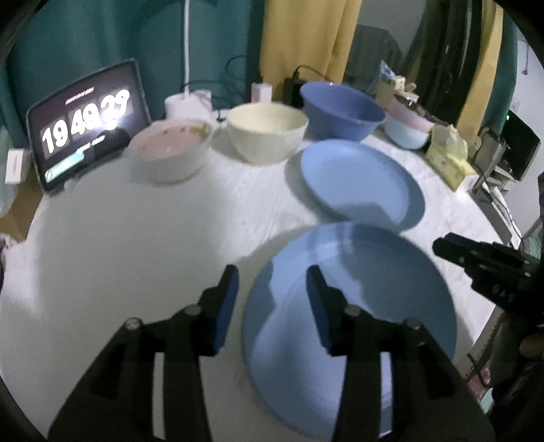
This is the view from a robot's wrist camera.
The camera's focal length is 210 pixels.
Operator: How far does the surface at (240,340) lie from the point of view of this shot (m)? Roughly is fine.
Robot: Close to 0.15 m.
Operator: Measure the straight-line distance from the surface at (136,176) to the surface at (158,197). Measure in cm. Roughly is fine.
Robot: Somewhere around 7 cm.
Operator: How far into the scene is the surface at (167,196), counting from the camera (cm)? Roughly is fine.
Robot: 24 cm.
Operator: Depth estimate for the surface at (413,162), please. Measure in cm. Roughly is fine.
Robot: I'd estimate 36 cm.
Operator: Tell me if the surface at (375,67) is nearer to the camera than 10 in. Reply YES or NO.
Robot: NO
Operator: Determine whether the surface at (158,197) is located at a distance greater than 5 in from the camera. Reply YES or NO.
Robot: YES
